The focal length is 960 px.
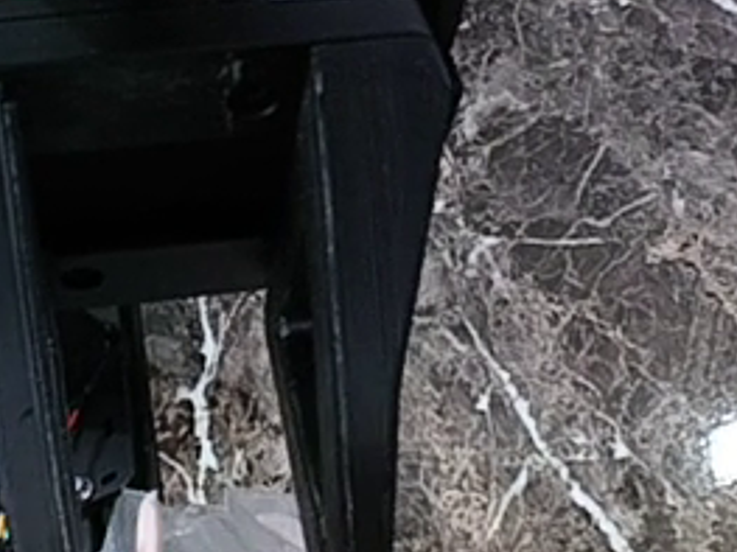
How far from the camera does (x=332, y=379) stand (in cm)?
12.1

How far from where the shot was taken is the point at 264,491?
1.517ft

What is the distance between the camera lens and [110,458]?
1.677ft

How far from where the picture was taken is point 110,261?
145 millimetres

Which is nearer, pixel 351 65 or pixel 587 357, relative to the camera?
pixel 351 65

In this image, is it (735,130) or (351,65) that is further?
(735,130)

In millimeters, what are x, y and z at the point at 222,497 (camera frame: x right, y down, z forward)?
(-70, 112, 473)

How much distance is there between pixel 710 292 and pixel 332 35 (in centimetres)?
32.7

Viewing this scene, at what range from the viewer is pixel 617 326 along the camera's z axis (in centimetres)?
42.4

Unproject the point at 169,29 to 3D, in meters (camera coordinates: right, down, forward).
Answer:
(-0.026, -0.033, 0.123)

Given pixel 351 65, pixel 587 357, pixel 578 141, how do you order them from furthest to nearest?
pixel 578 141, pixel 587 357, pixel 351 65

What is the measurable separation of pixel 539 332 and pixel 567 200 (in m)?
0.074

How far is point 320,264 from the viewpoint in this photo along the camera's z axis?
0.122 m

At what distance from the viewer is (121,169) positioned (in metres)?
0.136

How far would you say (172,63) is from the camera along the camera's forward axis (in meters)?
0.122

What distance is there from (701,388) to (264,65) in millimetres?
314

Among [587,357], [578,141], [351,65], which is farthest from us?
[578,141]

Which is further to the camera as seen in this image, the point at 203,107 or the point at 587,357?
the point at 587,357

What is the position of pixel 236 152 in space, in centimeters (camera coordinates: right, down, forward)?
(-1.9, -1.8, 13.9)

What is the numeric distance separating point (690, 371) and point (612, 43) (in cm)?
20.6

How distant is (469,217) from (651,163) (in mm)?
99

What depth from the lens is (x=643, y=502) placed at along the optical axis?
374 millimetres
